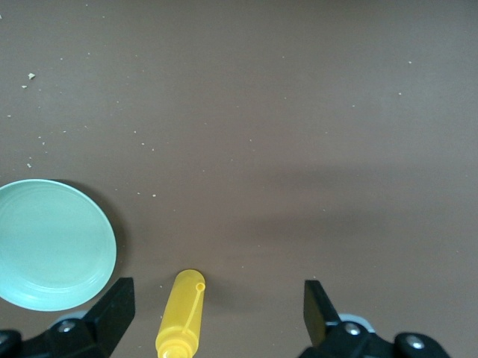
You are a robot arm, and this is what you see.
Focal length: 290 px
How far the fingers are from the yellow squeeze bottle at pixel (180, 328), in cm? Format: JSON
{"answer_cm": 19.9}
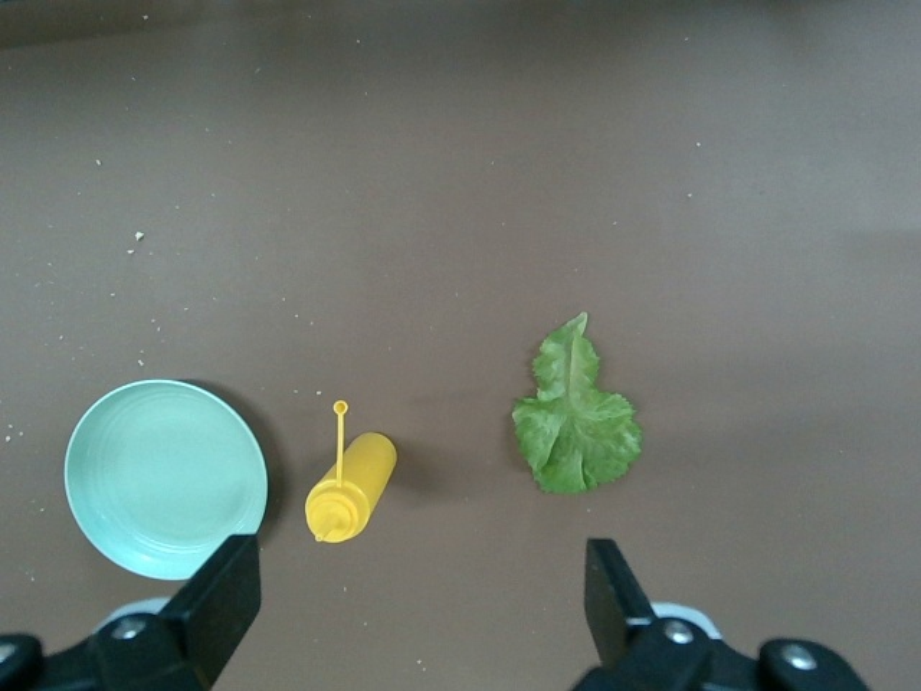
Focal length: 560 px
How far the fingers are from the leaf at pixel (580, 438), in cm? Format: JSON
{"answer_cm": 38.5}
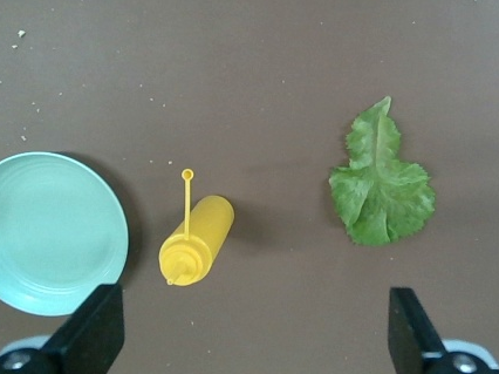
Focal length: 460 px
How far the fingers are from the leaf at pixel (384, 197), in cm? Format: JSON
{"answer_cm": 37.9}
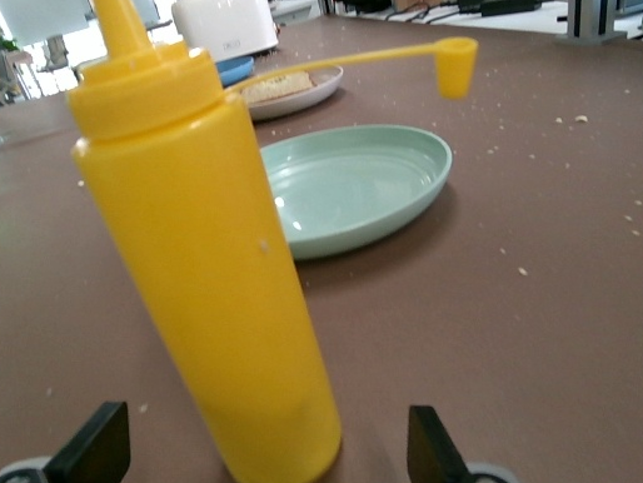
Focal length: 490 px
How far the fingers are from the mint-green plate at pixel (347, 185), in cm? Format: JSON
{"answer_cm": 24.4}
